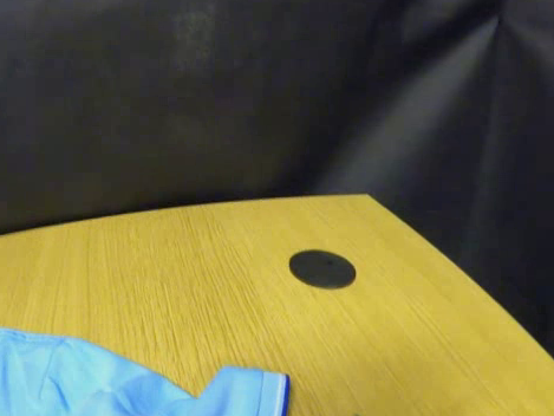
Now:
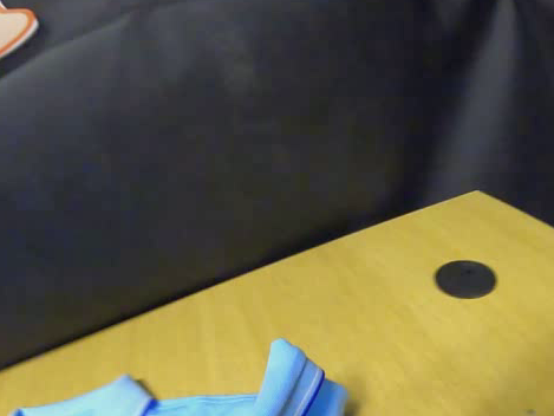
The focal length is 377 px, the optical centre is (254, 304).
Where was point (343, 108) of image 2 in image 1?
[258, 78]
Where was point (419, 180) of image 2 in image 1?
[313, 170]
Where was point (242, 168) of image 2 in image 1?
[131, 111]
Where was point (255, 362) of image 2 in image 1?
[77, 305]
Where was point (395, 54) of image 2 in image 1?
[336, 44]
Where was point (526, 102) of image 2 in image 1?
[457, 128]
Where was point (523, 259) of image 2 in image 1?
[391, 266]
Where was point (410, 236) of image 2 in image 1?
[281, 218]
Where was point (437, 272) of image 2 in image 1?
[295, 256]
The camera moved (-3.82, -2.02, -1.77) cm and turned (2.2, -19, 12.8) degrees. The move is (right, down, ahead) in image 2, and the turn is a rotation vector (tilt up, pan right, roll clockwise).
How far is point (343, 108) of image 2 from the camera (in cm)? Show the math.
Match in image 1: (258, 78)
Lens distortion: too large to triangulate
Depth by eye ≈ 31.9 cm
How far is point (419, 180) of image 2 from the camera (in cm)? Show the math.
Match in image 1: (313, 170)
Lens distortion: too large to triangulate
Depth by eye ≈ 40.2 cm
